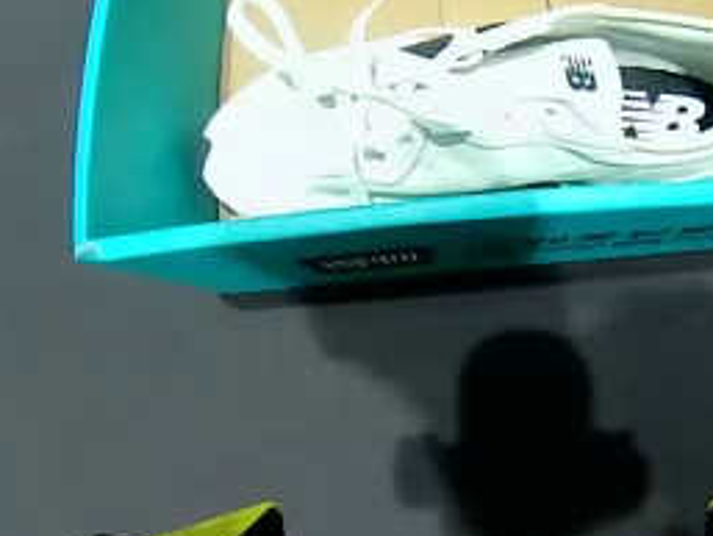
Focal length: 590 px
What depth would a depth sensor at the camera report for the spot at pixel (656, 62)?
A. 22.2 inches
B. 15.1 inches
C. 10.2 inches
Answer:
C. 10.2 inches
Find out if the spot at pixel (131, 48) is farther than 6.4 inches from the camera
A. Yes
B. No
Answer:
A. Yes
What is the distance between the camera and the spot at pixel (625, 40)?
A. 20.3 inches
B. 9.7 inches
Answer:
B. 9.7 inches
